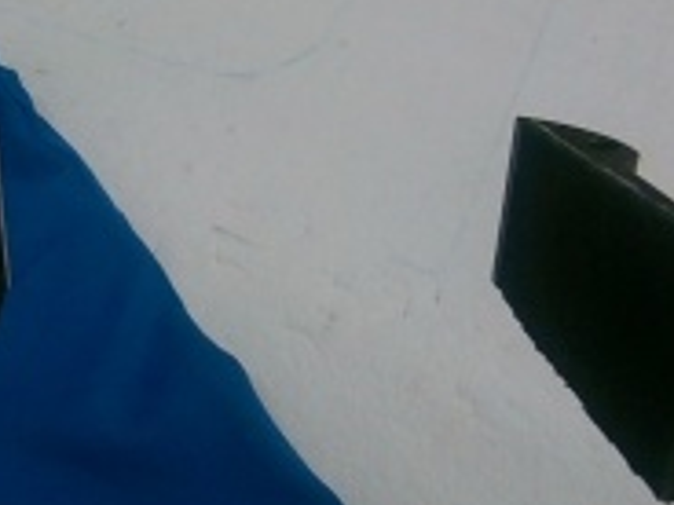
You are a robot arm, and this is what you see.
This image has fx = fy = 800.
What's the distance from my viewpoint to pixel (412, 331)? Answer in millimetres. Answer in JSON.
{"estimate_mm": 222}
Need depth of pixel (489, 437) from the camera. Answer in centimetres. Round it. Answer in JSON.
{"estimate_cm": 21}
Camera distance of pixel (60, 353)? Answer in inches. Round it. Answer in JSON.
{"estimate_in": 8}
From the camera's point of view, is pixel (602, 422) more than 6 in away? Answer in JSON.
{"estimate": false}
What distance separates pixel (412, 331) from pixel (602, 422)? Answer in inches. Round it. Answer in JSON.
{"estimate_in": 5}
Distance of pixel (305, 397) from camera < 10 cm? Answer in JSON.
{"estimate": false}
